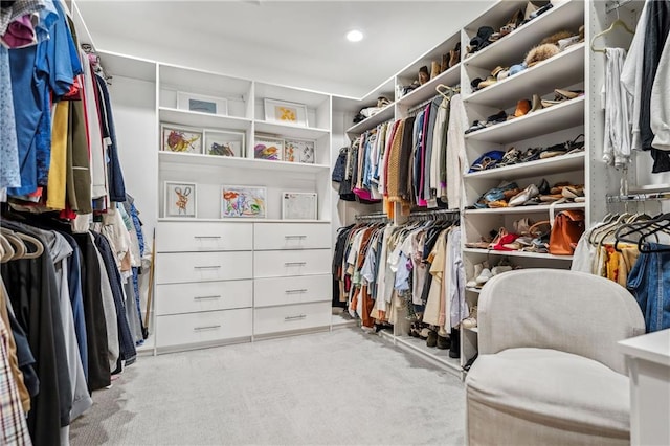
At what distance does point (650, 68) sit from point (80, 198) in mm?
2298

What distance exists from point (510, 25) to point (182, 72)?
2473mm

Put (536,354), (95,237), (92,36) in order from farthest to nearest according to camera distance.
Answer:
(92,36)
(95,237)
(536,354)

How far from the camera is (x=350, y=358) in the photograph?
8.95 ft

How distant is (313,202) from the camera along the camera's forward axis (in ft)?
12.4

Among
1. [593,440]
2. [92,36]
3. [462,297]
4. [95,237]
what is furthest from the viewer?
[92,36]

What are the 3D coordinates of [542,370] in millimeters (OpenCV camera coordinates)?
(700, 496, 1217)

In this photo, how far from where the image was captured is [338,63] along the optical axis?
11.7 ft

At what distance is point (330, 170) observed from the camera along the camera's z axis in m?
3.65

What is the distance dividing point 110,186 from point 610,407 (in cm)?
235

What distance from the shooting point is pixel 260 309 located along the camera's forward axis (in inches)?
126

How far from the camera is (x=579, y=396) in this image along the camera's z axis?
3.51 ft

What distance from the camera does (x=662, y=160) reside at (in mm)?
1488

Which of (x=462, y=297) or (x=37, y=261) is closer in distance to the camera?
(x=37, y=261)

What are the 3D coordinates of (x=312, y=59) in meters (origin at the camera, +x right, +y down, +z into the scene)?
(-0.22, -1.59, 3.51)

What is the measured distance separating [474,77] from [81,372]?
8.91 ft

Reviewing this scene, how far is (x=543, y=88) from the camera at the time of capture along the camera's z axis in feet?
7.39

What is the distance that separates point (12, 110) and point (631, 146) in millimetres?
2248

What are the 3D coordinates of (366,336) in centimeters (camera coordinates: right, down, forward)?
(29, 104, 329)

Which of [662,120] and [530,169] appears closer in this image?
[662,120]

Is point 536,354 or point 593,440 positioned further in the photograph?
point 536,354

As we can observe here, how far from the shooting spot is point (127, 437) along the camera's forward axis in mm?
1711

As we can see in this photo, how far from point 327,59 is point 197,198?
182 centimetres
